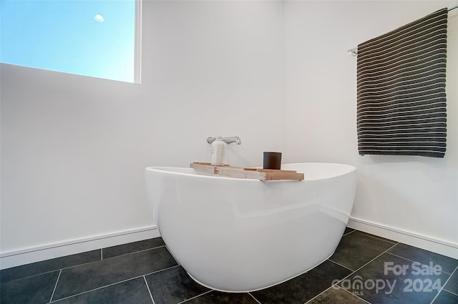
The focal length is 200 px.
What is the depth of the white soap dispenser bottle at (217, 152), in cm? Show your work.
Opposite edges: (217, 138), (215, 165)
Physical span ~ 19.8 cm
Span in the image = sqrt((217 - 215)**2 + (165 - 138)**2) = 27 px
Distance = focal length * physical span / span in the image = 200 * 19.8 / 27 = 146.7 cm
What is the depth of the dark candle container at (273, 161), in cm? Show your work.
Opposite edges: (263, 160), (281, 160)
Physical span ~ 10.2 cm
Span in the image = 281 - 263 = 18 px
Distance = focal length * physical span / span in the image = 200 * 10.2 / 18 = 113.3 cm
